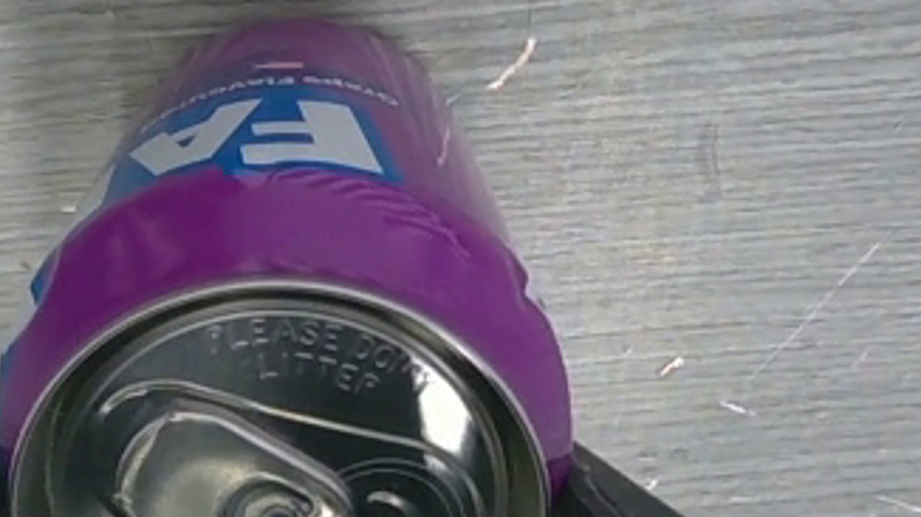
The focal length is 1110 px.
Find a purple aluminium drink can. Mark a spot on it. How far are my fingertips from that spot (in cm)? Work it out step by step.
Where the fingertips would meet: pixel (282, 456), depth ≈ 14.9 cm
Purple aluminium drink can: pixel (286, 408), depth ≈ 10.9 cm
Forward = object depth - fingertip depth = 10.9 - 14.9 = -4.0 cm
Right of the fingertips ≈ 0.1 cm
Down from the fingertips ≈ -1.0 cm
Total distance = sqrt(forward^2 + right^2 + down^2) = sqrt((-4.0)^2 + 0.1^2 + (-1.0)^2) = 4.1 cm
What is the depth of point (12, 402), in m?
0.115
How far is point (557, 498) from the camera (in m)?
0.123
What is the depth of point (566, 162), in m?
0.213
